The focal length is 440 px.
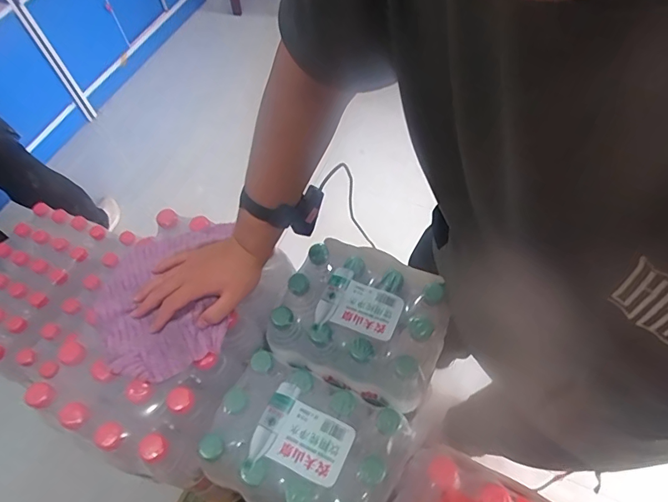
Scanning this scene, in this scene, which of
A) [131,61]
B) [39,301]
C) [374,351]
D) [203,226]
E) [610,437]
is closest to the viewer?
[610,437]

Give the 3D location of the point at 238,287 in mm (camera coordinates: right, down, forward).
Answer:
(-129, 49, 600)

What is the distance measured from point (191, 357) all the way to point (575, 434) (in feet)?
1.565

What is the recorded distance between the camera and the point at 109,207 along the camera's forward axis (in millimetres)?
1719

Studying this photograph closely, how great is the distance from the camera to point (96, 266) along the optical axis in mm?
1008

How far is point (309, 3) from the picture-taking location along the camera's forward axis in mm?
382

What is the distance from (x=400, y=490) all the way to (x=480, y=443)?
764mm

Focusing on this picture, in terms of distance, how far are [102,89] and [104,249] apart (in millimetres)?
1638

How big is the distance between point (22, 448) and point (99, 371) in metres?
1.730

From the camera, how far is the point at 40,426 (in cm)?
187.3

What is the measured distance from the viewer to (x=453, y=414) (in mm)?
1235

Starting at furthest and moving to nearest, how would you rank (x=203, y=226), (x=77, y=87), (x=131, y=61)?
(x=131, y=61), (x=77, y=87), (x=203, y=226)

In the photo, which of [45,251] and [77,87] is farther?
[77,87]

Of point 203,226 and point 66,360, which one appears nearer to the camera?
point 66,360

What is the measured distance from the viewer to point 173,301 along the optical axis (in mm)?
589

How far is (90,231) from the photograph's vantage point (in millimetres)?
984

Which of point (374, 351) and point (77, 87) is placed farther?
point (77, 87)

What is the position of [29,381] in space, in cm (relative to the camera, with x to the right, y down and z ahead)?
(-68.4, 29.2, 99.5)

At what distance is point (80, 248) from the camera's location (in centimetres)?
96.1

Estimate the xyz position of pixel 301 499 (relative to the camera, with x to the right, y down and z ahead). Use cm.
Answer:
(-3.6, 27.8, 49.5)

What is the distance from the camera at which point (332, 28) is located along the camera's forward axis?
1.209 ft

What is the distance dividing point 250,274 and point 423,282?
244 millimetres

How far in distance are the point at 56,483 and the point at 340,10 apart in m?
2.304
